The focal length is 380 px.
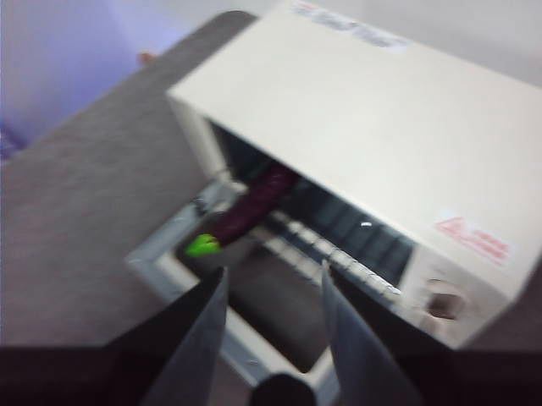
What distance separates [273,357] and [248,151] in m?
0.255

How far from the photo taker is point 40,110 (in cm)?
125.6

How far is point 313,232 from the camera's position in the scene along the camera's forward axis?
473mm

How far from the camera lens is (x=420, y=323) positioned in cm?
36.9

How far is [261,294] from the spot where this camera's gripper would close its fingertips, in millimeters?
368

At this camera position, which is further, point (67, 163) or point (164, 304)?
point (67, 163)

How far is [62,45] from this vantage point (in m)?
1.169

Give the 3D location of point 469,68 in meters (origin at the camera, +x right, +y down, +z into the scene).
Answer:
(0.181, -0.126, 0.362)

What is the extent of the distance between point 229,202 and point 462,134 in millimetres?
317

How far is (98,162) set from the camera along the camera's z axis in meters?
0.625

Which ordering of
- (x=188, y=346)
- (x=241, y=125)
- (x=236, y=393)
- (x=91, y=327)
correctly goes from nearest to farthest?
(x=188, y=346) < (x=241, y=125) < (x=236, y=393) < (x=91, y=327)

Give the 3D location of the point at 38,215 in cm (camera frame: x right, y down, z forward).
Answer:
(-36.2, 2.1, 58.0)

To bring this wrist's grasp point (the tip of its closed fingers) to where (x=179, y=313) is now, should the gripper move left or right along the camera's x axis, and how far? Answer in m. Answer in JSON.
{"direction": "left", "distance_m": 0.025}

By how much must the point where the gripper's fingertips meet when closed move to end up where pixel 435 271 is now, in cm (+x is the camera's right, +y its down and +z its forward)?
(12.1, 2.5, 17.2)

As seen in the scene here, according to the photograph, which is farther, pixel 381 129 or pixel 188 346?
pixel 381 129

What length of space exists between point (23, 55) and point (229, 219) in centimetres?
108.1

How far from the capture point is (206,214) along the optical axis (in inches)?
21.62

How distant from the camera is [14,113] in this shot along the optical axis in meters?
1.210

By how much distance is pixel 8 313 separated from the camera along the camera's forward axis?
1.645 feet

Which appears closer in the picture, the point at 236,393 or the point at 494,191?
the point at 494,191

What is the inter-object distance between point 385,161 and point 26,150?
2.034ft

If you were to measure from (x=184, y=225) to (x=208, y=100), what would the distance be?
189mm

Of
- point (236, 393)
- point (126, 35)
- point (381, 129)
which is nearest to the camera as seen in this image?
point (381, 129)

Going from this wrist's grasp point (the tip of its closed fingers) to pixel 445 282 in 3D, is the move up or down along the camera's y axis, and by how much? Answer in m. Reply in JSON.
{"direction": "down", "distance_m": 0.034}

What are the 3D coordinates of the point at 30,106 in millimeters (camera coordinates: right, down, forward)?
(-794, -304, 1229)

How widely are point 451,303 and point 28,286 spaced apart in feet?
1.717

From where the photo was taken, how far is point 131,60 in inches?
52.93
